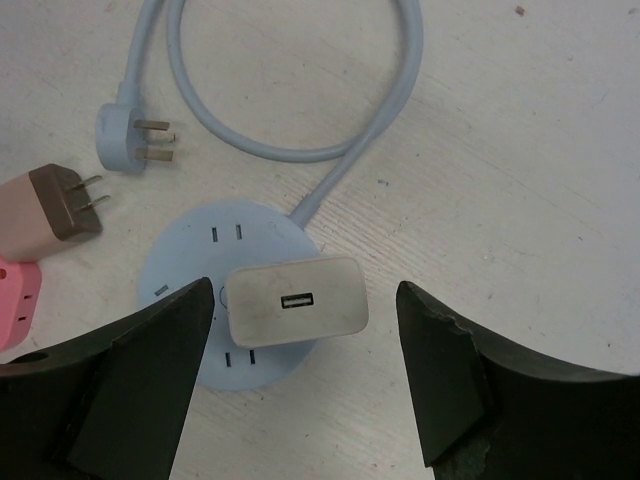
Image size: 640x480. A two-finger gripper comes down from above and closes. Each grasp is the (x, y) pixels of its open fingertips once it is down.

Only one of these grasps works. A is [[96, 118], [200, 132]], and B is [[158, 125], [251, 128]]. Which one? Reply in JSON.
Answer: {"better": "A", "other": "finger_hits_object"}

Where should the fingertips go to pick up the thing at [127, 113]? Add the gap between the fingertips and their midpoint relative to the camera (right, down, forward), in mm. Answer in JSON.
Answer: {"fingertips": [[80, 113], [216, 133]], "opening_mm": 79, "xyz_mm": [-99, -71, 225]}

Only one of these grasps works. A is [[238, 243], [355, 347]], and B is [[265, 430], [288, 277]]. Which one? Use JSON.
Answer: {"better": "A", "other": "finger_hits_object"}

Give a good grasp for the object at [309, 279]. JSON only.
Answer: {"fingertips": [[292, 234], [307, 351]]}

